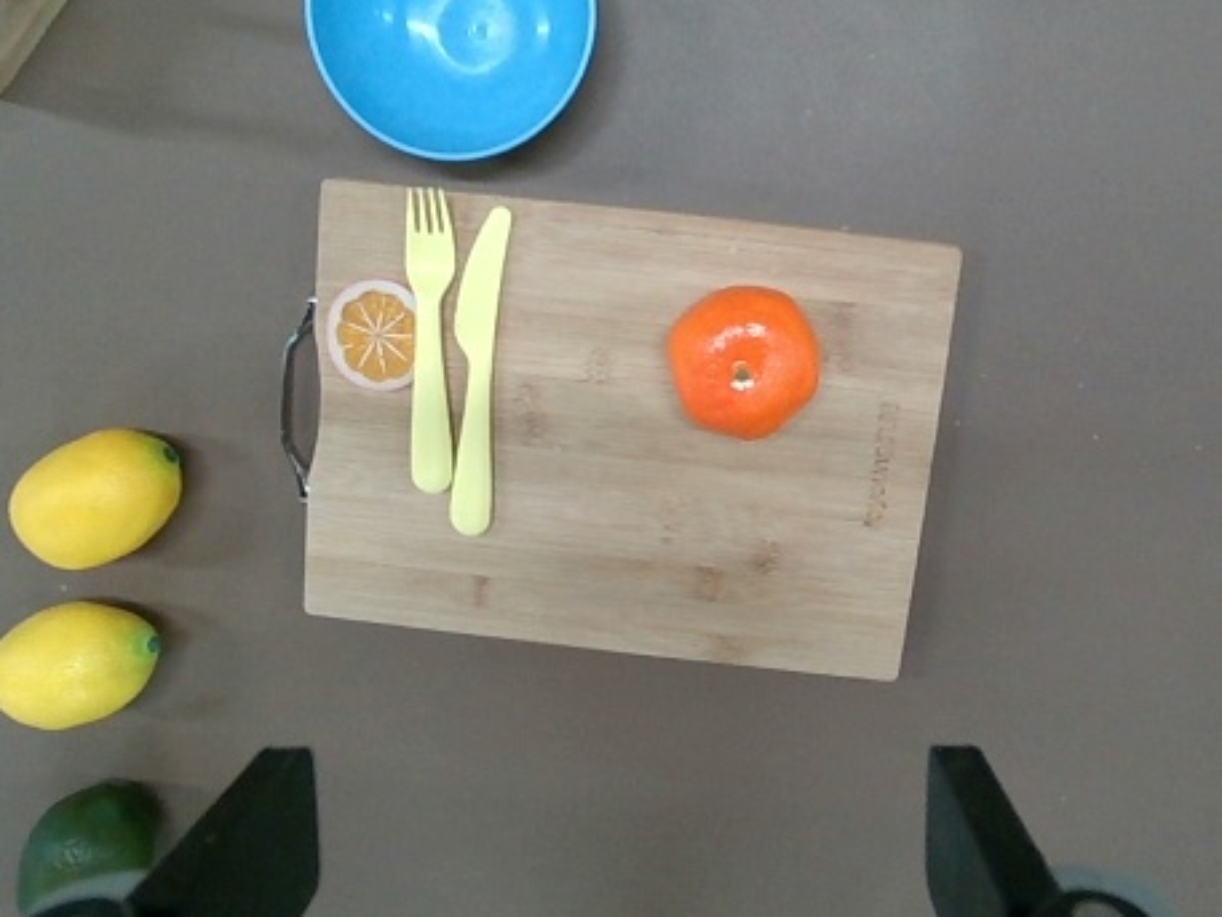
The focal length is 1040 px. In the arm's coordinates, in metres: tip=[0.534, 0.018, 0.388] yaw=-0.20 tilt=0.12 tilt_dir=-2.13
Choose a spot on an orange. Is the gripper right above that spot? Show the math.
Orange: at (744, 351)
Spot straight below the gripper: (697, 371)
Error right in the image ≈ 0.022 m
Error up in the image ≈ 0.009 m
Image right, in the arm's axes = (cos(yaw), sin(yaw)) = (cos(-0.20), sin(-0.20)) = (0.980, -0.199)
Image up, in the arm's axes = (-sin(yaw), cos(yaw)) = (0.199, 0.980)
Move = error right × image right + error up × image up = 0.022 × (0.980, -0.199) + 0.009 × (0.199, 0.980) = (0.023, 0.004) m
Goal = tip + move = (0.534, 0.018) + (0.023, 0.004) = (0.557, 0.022) m
Length of the move = √(0.023² + 0.004²) = 0.023 m
Lined up (within 0.02 m)? 0.023 ≥ 0.02, so no
